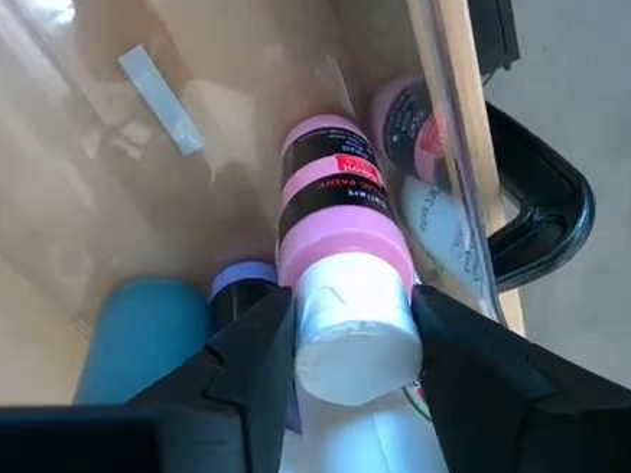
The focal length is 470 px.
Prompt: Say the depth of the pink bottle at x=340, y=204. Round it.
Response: The camera's distance to the pink bottle at x=340, y=204 comes out to 4 inches.

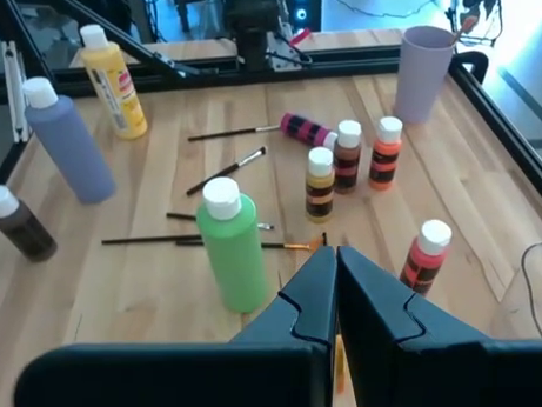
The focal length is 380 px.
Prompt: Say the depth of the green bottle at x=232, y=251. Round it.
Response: The camera's distance to the green bottle at x=232, y=251 comes out to 13 inches.

